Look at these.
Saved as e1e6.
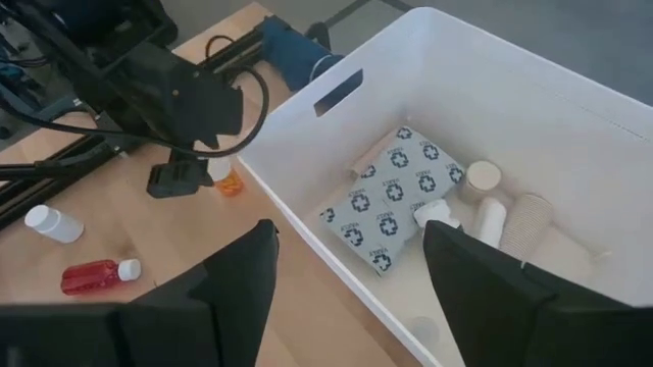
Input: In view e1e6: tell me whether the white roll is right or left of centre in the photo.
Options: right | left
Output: right
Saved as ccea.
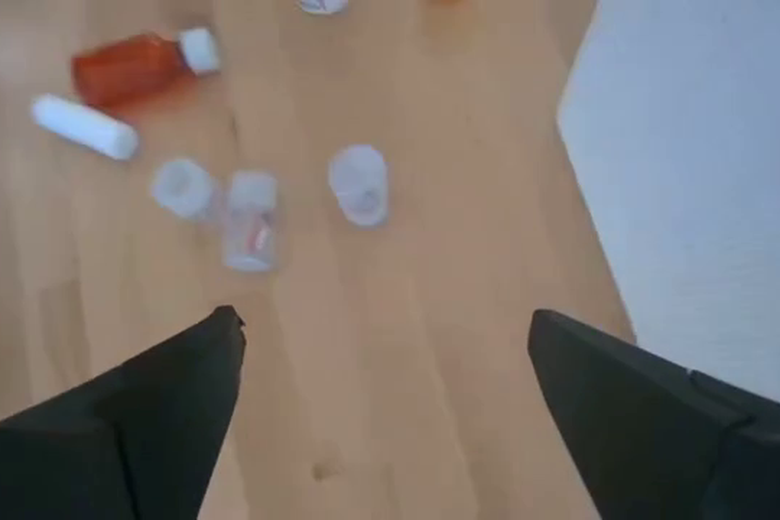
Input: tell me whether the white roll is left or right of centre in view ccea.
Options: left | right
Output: left
